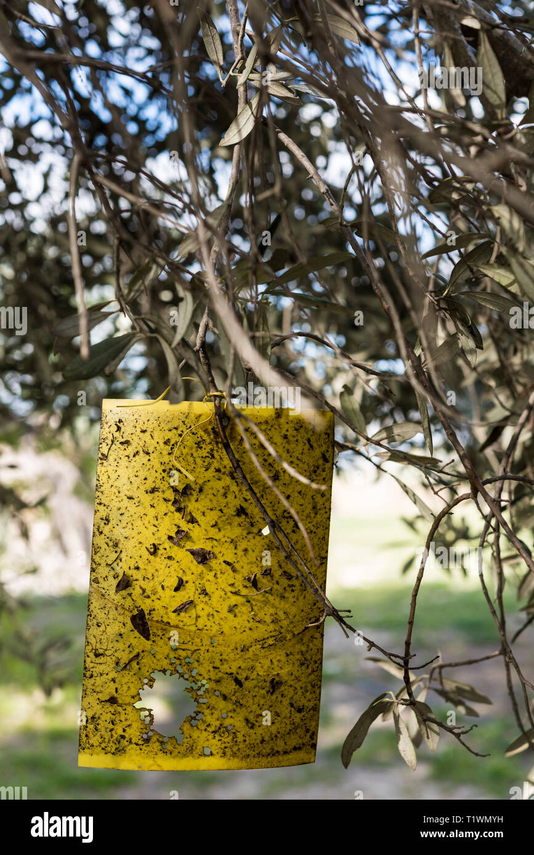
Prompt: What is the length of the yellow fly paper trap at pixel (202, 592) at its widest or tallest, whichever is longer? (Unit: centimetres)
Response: 24.6 centimetres.

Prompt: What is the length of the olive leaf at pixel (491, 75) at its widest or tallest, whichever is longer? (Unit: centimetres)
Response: 6.0 centimetres.

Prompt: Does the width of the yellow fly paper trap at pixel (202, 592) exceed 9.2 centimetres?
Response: Yes.

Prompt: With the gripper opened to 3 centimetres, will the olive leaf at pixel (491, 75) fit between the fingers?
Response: Yes.

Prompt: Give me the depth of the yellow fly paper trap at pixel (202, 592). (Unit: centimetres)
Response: 73.7 centimetres.

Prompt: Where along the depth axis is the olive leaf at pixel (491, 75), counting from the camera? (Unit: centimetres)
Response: 72.0 centimetres.

